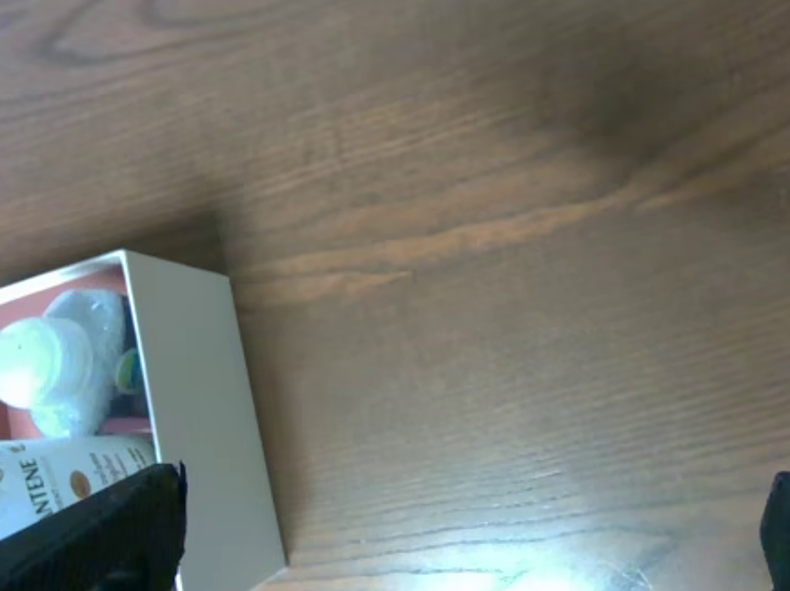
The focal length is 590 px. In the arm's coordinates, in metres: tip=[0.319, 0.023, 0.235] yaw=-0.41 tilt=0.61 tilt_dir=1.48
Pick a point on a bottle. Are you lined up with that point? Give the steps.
Bottle: at (42, 362)
Where the gripper would land if lowered vertically: (566, 428)
Offset right in the image ≈ -0.220 m
Offset up in the image ≈ 0.031 m
Image right, in the arm's axes = (cos(yaw), sin(yaw)) = (cos(-0.41), sin(-0.41)) = (0.917, -0.399)
Image up, in the arm's axes = (-sin(yaw), cos(yaw)) = (0.399, 0.917)
Move = offset right · image right + offset up · image up = -0.220 · (0.917, -0.399) + 0.031 · (0.399, 0.917) = (-0.189, 0.116) m
Target = tip + move = (0.319, 0.023) + (-0.189, 0.116) = (0.130, 0.139) m
Distance to move = √((-0.189)² + 0.116²) = 0.222 m
Lined up (within 0.02 m)? 0.222 ≥ 0.02, so no
